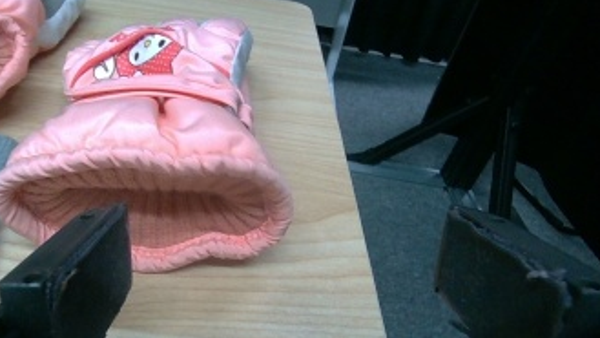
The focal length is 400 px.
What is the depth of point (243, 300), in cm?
14.7
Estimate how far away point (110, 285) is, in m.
0.084
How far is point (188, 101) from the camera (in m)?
0.150
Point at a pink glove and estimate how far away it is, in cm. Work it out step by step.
Position in the image: (148, 145)
Opposite edges: (1, 173), (251, 132)
Span in pixels = sqrt((251 - 1)^2 + (173 - 132)^2) = 253 px
Physical span: about 8.0 cm
Distance = focal length * physical span / span in pixels = 400 * 8.0 / 253 = 12.6 cm
